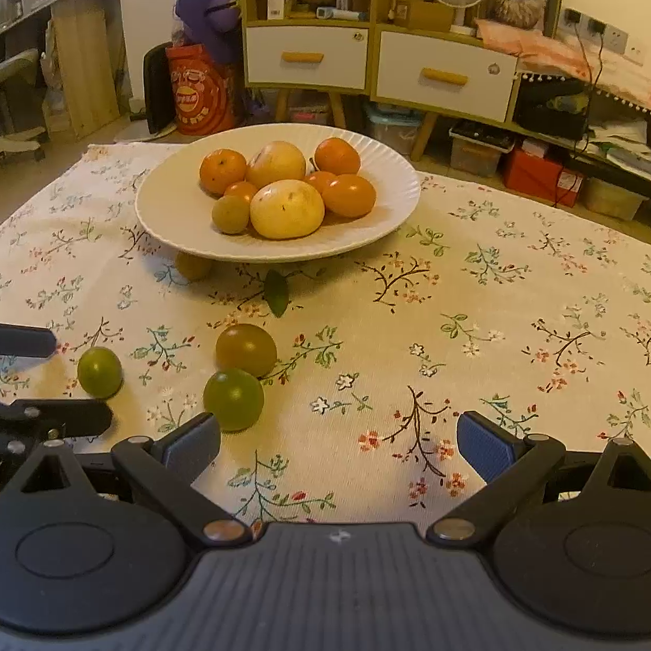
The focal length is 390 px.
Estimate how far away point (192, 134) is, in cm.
118.9
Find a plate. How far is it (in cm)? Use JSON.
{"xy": [169, 215], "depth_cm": 24.4}
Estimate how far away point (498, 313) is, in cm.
23.0
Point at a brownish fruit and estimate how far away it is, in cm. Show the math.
Pixel: (246, 349)
Endpoints: (216, 342), (277, 356)
Span in the image = √((277 - 216)² + (356 - 342)²) = 63 px
Physical span ≈ 3.3 cm
Depth = focal length · physical span / span in the image = 390 · 3.3 / 63 = 20.4 cm
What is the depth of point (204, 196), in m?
0.284
